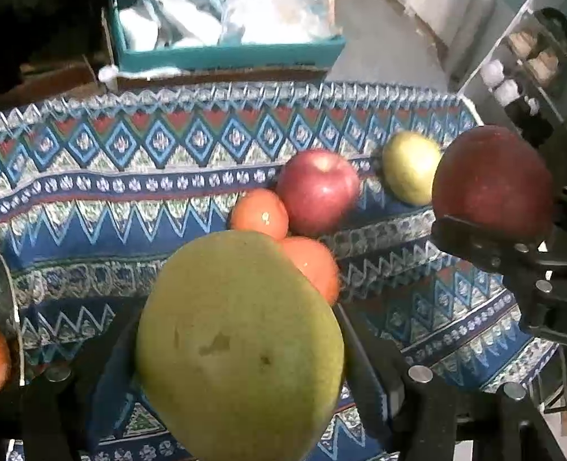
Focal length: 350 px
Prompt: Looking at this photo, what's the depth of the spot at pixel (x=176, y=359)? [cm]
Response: 7.9 centimeters or so.

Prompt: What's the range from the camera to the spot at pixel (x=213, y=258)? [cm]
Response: It's roughly 9.3 centimeters from the lens.

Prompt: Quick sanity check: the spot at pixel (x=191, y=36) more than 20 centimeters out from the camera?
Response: yes

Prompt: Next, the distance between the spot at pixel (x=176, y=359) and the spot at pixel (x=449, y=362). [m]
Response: They're about 0.301 meters apart.

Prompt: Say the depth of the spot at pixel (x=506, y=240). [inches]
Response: Around 5.1 inches.

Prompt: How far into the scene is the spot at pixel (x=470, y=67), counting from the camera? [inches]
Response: About 47.5 inches from the camera.

